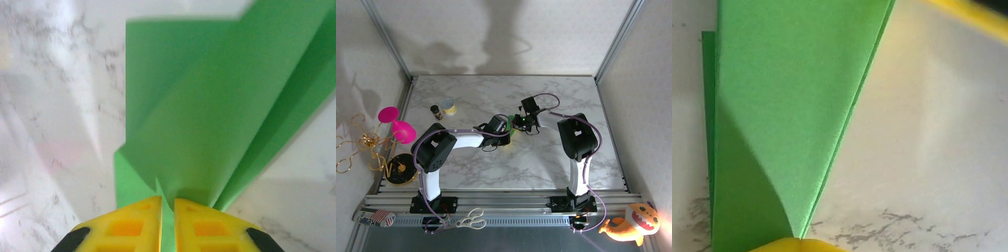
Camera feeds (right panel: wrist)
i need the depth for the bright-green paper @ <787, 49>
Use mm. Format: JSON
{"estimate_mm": 85}
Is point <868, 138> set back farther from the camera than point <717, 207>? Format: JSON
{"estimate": true}
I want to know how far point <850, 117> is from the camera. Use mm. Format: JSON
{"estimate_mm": 99}
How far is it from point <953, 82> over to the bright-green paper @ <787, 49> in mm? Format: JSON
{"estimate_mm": 55}
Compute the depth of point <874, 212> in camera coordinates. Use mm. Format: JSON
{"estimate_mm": 106}
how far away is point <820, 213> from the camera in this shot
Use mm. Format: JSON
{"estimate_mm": 96}
